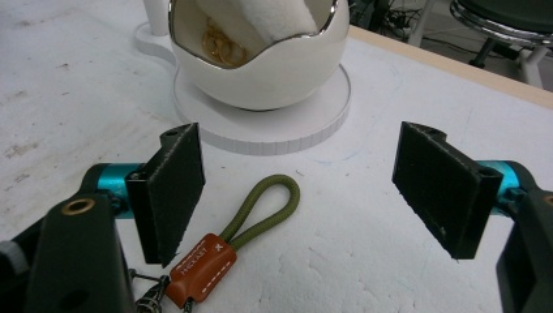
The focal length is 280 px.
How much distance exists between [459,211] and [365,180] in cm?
13.5

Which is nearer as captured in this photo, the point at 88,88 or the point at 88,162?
the point at 88,162

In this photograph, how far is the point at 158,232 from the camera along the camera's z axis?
78 mm

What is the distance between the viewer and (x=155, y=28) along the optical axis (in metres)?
0.31

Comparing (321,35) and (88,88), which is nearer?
(321,35)

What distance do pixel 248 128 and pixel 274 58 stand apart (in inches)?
2.72

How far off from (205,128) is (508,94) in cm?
31.5

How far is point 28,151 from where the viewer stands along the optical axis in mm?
216

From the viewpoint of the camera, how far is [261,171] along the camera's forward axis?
21.5 cm

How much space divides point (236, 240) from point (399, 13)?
6.736 feet

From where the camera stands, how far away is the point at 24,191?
19.4 centimetres

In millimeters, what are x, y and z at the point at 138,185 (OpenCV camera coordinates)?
(-36, 8, 73)

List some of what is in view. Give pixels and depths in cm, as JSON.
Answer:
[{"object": "bowl", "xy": [261, 72], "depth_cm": 17.9}, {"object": "white cloth", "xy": [274, 17], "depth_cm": 16.2}]

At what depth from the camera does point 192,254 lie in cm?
16.1

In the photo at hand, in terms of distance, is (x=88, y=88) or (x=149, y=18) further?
(x=149, y=18)

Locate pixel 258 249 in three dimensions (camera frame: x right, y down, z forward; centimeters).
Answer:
(-1.1, 5.8, 17.6)

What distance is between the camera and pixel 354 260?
0.573 ft

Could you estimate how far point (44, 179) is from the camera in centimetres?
20.1
